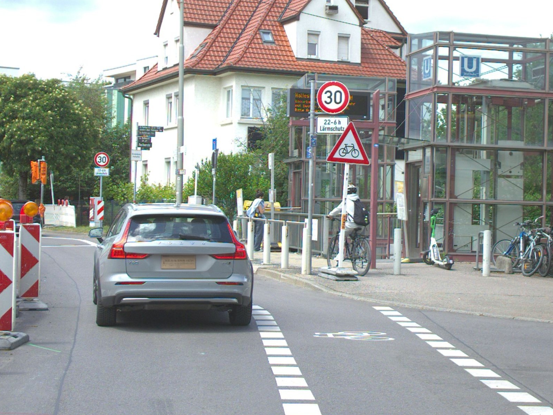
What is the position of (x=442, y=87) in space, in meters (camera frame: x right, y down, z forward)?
(3.56, -2.56, 25.56)

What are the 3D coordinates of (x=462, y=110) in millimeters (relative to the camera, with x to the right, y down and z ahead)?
(3979, -2054, 25556)

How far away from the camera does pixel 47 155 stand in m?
55.2

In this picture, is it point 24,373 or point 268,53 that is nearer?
point 24,373

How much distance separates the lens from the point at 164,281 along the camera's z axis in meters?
13.1

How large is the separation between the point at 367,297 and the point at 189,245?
5989mm

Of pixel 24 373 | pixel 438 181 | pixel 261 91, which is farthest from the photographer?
pixel 261 91

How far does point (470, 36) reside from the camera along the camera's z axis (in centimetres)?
2580

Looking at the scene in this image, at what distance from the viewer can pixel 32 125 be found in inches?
2153

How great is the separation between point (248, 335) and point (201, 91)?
4304 cm

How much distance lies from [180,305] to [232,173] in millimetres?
31514

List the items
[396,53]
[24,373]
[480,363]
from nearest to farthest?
[24,373]
[480,363]
[396,53]

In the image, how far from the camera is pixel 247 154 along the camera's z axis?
4470cm

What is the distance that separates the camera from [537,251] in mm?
23163

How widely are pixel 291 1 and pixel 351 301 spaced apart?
41.9 m

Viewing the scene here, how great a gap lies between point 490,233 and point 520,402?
16736mm

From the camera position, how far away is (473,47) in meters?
25.7

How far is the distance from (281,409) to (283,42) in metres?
48.4

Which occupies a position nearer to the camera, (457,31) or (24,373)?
(24,373)

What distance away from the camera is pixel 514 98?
26.1m

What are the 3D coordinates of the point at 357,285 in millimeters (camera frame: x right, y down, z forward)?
(1373, 1312, 20274)

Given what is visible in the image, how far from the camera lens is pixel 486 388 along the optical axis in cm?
1018

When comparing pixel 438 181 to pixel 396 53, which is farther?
pixel 396 53
